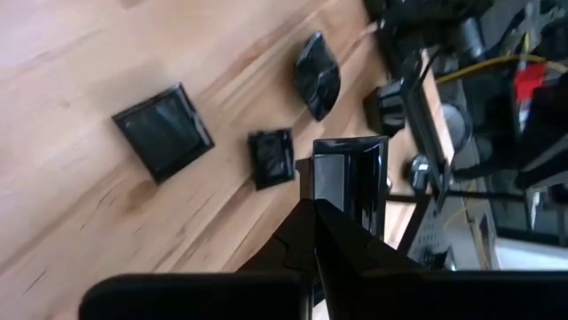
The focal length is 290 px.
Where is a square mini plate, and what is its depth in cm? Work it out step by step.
Position in the image: (161, 124)
Edge pixels: (146, 100), (184, 167)
Span in the image = √((184 - 146)² + (167 - 100)²) = 77 px
Real span ≈ 6.1 cm
Depth = focal length × real span / span in the image = 290 × 6.1 / 77 = 23.0 cm
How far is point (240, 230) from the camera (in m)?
0.302
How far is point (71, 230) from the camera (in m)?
0.202
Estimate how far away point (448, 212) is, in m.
3.128
